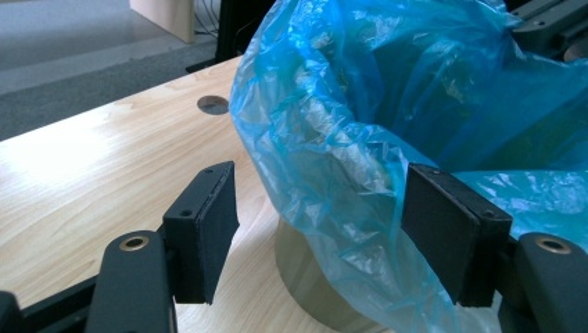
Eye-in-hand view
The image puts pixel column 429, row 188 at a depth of 8.8 cm.
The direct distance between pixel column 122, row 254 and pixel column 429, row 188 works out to 8.0 cm.
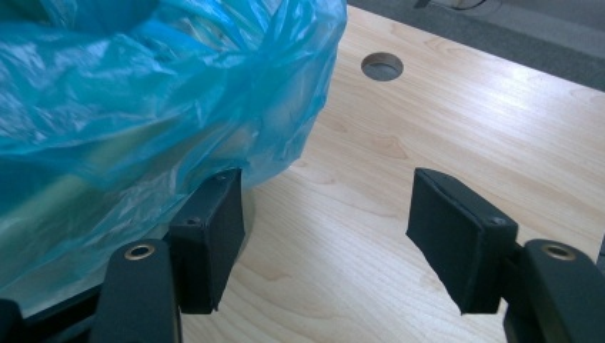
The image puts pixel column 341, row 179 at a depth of 30.1 cm.
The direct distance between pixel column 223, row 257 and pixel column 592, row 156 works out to 36.9 cm.
